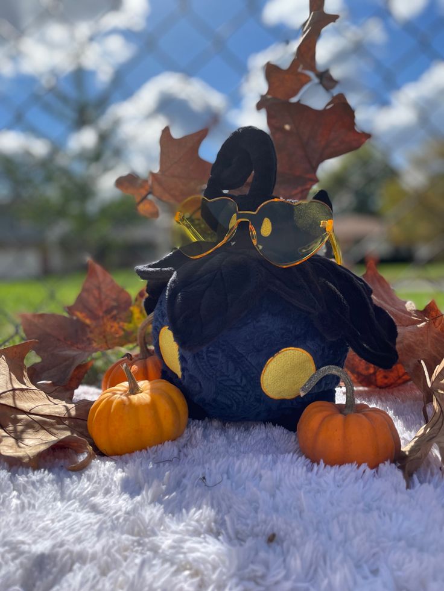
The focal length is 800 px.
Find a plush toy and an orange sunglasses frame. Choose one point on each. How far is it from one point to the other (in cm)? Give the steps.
Plush toy: pixel (259, 296), depth: about 67.0 cm
Orange sunglasses frame: pixel (253, 231), depth: about 68.1 cm
Offset across the image: about 5.5 cm
Depth offset = 68.1 - 67.0 = 1.1 cm
Straight-line distance = sqrt(offset across the image^2 + depth offset^2) = sqrt(5.5^2 + 1.1^2) = 5.6 cm
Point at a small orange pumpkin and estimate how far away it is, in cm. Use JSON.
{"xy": [345, 428], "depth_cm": 63.6}
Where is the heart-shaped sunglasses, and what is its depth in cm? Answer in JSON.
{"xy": [266, 228], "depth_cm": 67.8}
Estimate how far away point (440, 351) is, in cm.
74.4
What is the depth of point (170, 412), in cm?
67.6
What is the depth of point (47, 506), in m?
0.573
